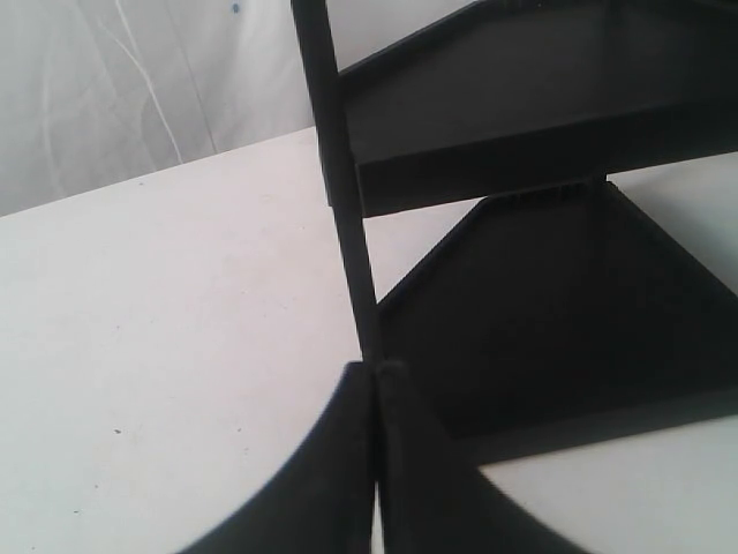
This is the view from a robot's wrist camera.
The rack post at column 347, row 221 from the spot at column 435, row 188, distance? Use inches. Answer in a sentence.
In the real scene, the rack post at column 347, row 221 and the spot at column 435, row 188 are separated by 1.3 inches, point to point.

At what distance from the camera does the spot at column 430, row 185 appear? Use inches. Answer in a sentence.
From the viewpoint of this photo, the spot at column 430, row 185 is 7.9 inches away.

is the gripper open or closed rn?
closed

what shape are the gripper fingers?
tapered, narrowing toward the tips

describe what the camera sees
A black gripper in front of a black two-level shelf rack on a white surface, with a wrinkled white sheet behind.

